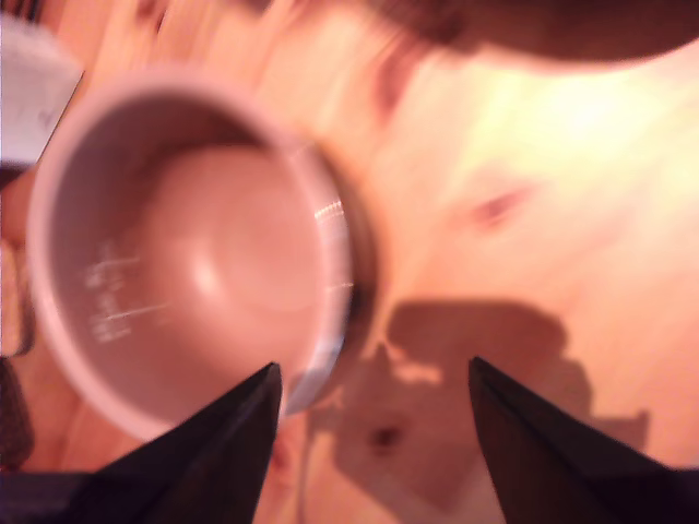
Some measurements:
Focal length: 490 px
Q: Which has more distance from the camera: the spot at pixel (631, 391) or the spot at pixel (201, 182)?
A: The spot at pixel (201, 182)
Q: Which has more distance from the camera: the spot at pixel (80, 407) or the empty pot @ (198, 251)?
A: The spot at pixel (80, 407)
Q: Which has more distance from the camera: the spot at pixel (542, 78) or the spot at pixel (413, 302)?
A: The spot at pixel (413, 302)
Q: How distant is the empty pot @ (198, 251) from the spot at pixel (542, 214)?
A: Roughly 212 millimetres
Q: What is the depth value of the spot at pixel (551, 241)?
A: Roughly 257 millimetres
Q: What's the z-distance of the spot at pixel (542, 214) from the camera?
A: Roughly 257 millimetres
